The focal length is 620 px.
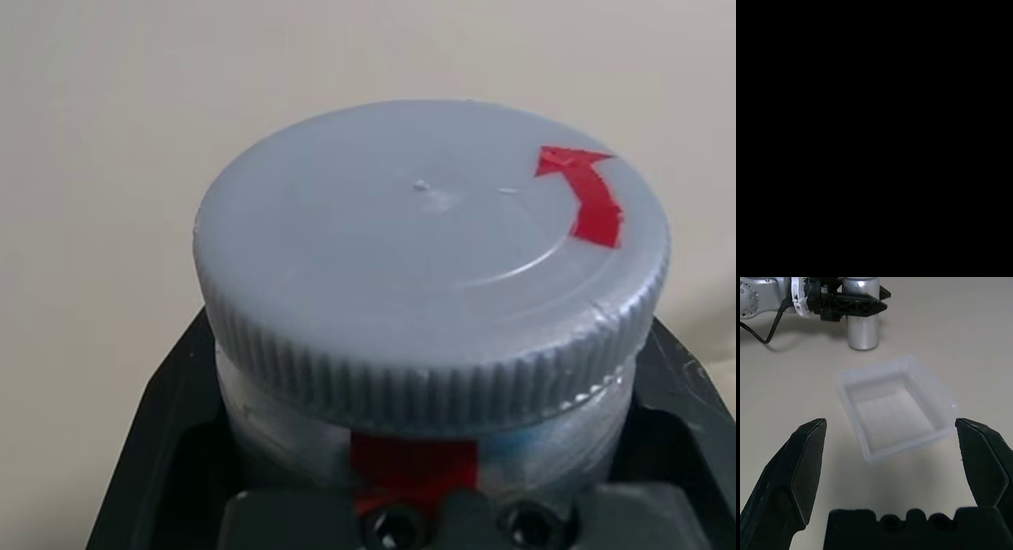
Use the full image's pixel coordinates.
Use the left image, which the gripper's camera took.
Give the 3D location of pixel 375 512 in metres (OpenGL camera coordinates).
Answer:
(0.001, -0.023, -0.061)

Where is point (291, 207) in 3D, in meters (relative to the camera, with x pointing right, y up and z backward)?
(-0.009, 0.008, -0.074)

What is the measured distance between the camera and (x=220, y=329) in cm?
7.0

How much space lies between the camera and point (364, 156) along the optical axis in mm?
81

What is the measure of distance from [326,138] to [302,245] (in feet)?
0.074

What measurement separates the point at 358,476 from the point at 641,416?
0.037 meters

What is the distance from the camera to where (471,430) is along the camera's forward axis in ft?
0.205

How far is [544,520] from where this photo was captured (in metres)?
0.060

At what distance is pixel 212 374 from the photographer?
8.6cm

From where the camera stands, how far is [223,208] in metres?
0.075

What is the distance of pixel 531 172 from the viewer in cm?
7.8

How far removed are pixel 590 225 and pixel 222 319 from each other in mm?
43

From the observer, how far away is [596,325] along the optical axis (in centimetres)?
6.1

